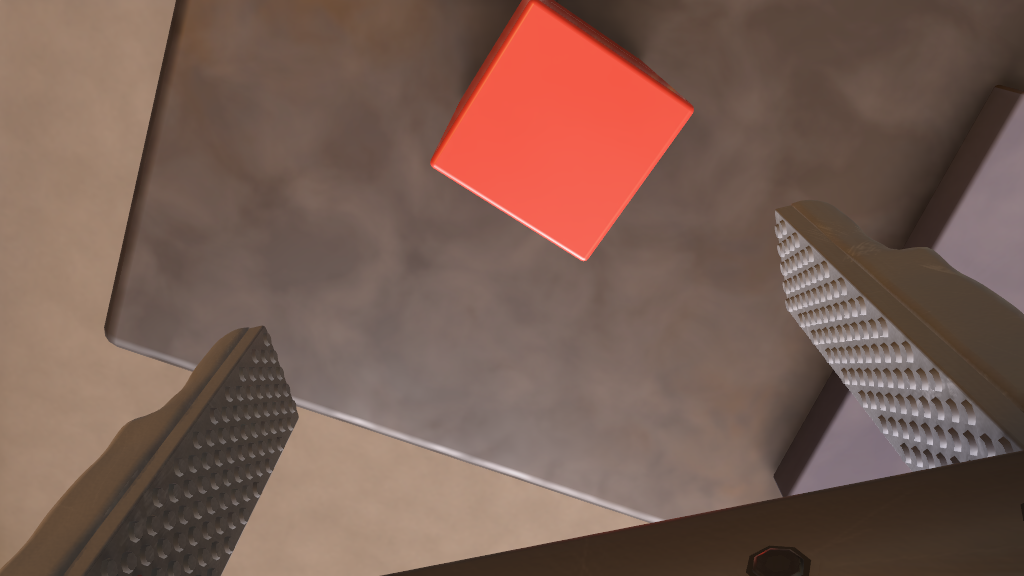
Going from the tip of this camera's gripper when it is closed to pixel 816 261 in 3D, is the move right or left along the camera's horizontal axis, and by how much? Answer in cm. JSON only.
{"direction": "right", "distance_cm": 5.1}

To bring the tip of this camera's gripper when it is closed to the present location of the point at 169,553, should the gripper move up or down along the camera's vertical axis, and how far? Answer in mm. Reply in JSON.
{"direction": "down", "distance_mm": 34}

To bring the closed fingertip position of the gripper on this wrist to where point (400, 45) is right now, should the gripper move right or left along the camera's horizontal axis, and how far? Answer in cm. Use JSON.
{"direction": "left", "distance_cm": 5.2}

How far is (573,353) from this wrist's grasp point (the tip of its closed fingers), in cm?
24.9

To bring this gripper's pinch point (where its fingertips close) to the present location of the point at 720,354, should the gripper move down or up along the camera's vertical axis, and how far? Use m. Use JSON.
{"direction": "down", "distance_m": 0.027}

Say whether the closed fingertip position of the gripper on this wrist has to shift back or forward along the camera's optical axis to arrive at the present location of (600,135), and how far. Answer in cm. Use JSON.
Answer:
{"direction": "forward", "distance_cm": 7.7}

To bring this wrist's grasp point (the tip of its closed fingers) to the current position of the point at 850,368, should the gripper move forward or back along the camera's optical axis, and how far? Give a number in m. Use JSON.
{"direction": "back", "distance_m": 0.041}

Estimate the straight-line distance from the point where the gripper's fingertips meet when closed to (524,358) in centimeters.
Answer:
25.0

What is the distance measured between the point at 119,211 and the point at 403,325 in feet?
1.791

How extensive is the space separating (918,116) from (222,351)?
335 mm

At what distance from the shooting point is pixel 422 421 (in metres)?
0.448

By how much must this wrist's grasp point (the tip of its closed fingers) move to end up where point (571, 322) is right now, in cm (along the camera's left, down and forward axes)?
(-2.7, 1.1, 24.0)

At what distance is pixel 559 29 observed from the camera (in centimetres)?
25.2

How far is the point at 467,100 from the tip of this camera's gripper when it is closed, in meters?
0.100

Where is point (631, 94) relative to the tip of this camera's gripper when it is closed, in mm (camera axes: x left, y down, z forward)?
(-33, -65, 72)

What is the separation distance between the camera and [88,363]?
90.9 centimetres

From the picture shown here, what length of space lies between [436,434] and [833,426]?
0.199 m

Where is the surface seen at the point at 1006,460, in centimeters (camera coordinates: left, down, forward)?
(-4.1, 1.4, 7.0)

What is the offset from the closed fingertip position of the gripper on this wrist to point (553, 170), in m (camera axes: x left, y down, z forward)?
(-0.010, -0.043, 0.081)

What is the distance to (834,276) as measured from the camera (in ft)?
0.469
